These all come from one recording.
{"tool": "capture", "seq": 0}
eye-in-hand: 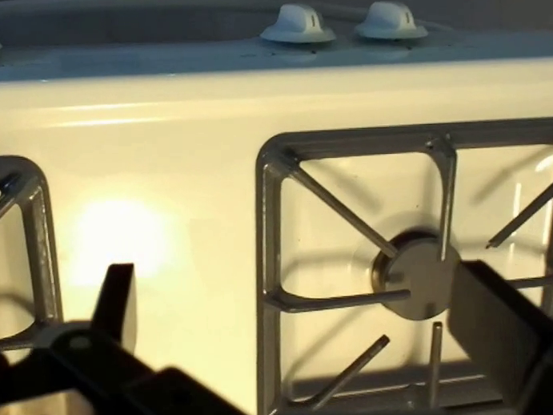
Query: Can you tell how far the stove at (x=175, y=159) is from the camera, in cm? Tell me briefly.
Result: I'd estimate 38.7cm.
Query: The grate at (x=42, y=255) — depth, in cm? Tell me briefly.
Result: Roughly 36.9cm.
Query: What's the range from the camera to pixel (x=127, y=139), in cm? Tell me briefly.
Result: 37.4cm or so.
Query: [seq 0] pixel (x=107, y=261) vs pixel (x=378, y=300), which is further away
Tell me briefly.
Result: Probably pixel (x=378, y=300).
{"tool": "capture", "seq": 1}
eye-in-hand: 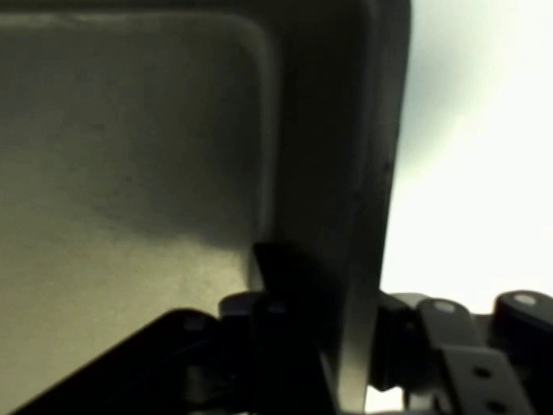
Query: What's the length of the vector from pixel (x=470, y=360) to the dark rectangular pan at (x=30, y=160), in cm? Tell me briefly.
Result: 12.4cm
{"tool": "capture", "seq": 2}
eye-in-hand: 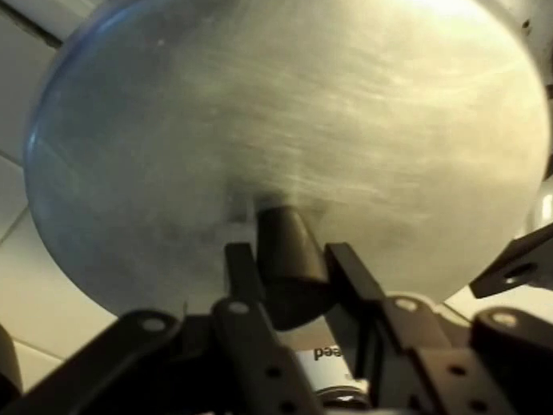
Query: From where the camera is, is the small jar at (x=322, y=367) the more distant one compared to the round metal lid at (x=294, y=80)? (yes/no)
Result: Yes
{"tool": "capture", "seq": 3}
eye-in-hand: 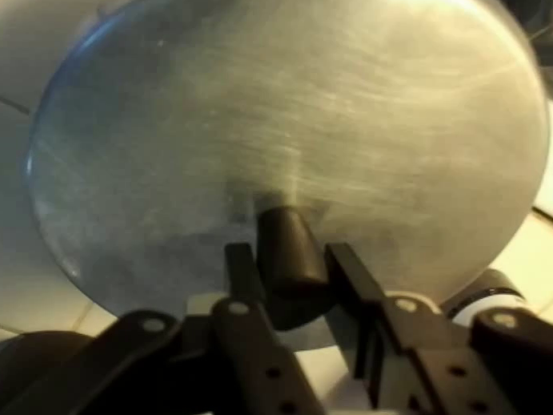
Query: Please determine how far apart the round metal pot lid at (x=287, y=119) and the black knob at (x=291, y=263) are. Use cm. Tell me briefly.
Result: My estimate is 3.8cm.
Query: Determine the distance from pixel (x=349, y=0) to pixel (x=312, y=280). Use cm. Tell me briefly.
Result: About 6.8cm.
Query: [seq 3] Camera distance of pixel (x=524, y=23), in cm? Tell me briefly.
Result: Approximately 23.3cm.
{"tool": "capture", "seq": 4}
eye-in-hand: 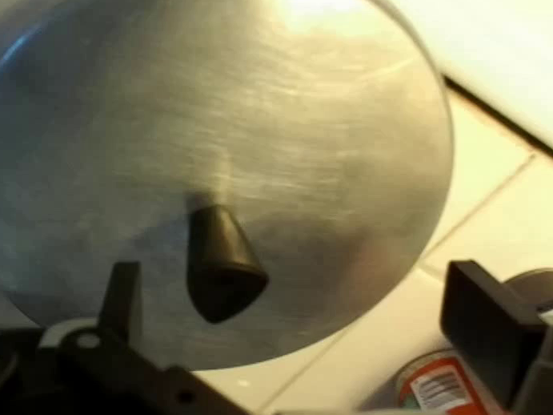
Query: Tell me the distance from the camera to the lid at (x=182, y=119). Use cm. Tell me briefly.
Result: Approximately 15.9cm.
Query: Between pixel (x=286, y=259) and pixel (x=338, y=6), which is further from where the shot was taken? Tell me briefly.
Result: Looks like pixel (x=286, y=259).
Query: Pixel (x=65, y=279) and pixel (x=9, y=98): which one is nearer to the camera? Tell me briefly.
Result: The nearer one is pixel (x=9, y=98).
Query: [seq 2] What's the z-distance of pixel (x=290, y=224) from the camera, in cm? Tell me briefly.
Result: Estimated at 16.8cm.
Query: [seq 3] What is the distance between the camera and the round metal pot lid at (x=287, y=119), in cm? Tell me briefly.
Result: Close to 15.7cm.
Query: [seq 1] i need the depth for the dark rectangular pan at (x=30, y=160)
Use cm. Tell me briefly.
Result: Maybe 16.1cm.
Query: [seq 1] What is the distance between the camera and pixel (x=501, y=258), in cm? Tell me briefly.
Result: Maybe 23.9cm.
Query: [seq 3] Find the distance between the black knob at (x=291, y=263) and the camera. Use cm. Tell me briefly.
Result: I'd say 15.5cm.
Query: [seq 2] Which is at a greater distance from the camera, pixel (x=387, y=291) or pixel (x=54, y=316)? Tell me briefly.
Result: My answer is pixel (x=54, y=316).
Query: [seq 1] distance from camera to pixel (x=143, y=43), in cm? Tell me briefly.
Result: 15.5cm or so.
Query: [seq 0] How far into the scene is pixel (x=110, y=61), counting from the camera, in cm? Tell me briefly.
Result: Roughly 39.6cm from the viewpoint.
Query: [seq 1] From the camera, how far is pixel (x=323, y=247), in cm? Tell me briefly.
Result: Maybe 13.8cm.
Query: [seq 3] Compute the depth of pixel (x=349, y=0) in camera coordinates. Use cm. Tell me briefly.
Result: The camera is 13.8cm from pixel (x=349, y=0).
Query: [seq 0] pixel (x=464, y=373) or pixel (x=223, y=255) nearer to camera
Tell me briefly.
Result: The nearer one is pixel (x=223, y=255).
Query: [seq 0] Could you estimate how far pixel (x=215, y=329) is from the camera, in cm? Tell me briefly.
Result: Its depth is about 42.9cm.
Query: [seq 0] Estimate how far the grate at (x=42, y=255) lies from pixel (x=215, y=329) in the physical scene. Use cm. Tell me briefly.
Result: Looks like 13.7cm.
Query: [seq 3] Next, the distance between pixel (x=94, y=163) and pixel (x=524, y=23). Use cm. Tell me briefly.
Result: About 16.8cm, straight-line.
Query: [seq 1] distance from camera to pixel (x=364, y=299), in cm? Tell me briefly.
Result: Approximately 12.7cm.
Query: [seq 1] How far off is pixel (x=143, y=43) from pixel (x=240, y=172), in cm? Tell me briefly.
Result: 4.6cm or so.
